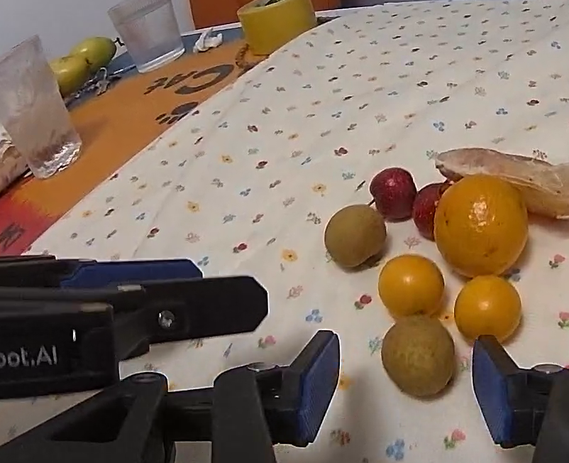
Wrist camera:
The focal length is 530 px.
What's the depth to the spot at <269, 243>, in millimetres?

approximately 270 millimetres

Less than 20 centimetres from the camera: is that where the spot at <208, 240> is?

no

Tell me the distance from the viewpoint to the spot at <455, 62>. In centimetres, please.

approximately 36.8 centimetres

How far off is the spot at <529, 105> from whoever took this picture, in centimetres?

approximately 29.0 centimetres

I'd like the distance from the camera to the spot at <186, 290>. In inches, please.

approximately 6.0 inches

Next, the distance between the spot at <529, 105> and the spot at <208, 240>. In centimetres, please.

approximately 20.6 centimetres

